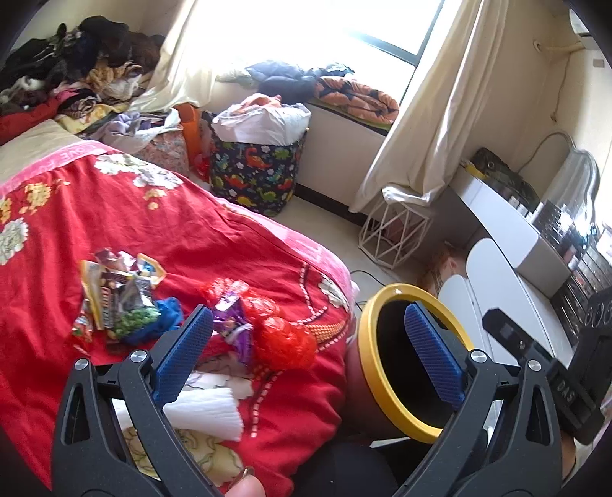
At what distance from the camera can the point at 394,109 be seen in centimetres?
118.1

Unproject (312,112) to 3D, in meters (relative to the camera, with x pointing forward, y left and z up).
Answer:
(1.298, -0.044, 0.807)

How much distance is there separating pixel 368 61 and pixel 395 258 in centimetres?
166.2

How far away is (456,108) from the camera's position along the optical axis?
2.816 feet

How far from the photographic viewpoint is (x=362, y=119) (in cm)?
126.4

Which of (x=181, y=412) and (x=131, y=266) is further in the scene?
(x=131, y=266)

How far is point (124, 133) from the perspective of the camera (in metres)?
0.841

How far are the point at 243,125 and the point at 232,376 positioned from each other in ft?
3.474

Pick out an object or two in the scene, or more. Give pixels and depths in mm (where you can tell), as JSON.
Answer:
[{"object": "dinosaur-print fabric basket", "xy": [254, 172], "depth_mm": 1135}, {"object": "foam sheet", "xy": [207, 413], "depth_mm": 129}, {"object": "red floral bedspread", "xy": [161, 237], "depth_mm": 290}, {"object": "net bag", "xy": [283, 337]}, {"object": "window sill", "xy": [342, 114]}, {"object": "cream curtain", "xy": [432, 115], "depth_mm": 990}]

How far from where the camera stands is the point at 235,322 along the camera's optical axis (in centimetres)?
20.9

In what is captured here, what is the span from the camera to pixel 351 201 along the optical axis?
1.551 meters

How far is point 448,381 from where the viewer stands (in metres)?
0.064

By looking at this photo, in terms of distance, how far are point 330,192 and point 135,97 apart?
1.537m

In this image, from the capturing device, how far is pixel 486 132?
3.371ft

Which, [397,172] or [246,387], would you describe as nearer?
[246,387]

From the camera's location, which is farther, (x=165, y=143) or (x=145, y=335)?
(x=165, y=143)

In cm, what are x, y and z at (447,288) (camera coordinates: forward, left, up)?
(84.2, -59.2, -18.6)

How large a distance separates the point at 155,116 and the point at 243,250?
1.306 meters
